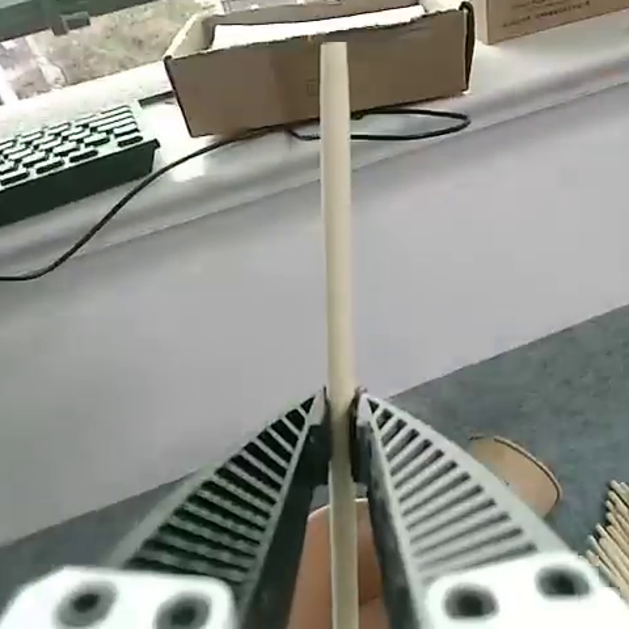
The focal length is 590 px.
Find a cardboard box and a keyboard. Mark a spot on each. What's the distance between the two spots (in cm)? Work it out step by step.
Cardboard box: pixel (232, 91), depth ≈ 35.8 cm
Keyboard: pixel (5, 182), depth ≈ 34.6 cm
Gap across the image ≈ 14.2 cm
Depth gap = 35.8 - 34.6 = 1.2 cm
Total distance = √(gap across the image² + depth gap²) = √(14.2² + 1.2²) = 14.3 cm
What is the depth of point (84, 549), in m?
0.503
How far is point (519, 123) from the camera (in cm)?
44.2
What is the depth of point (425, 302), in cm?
51.4
